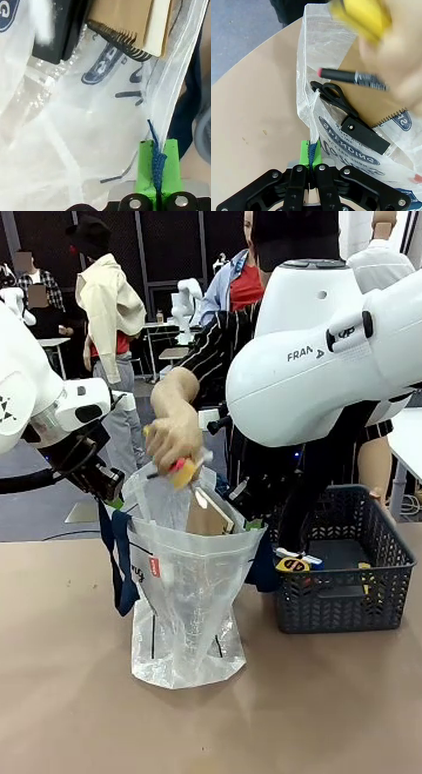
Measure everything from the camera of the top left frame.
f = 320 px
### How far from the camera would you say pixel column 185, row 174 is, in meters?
0.351 meters

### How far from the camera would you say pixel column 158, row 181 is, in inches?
4.9 inches

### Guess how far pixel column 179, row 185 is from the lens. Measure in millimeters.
123 millimeters

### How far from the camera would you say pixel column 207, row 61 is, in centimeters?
32.8 centimeters

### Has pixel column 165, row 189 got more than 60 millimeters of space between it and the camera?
yes

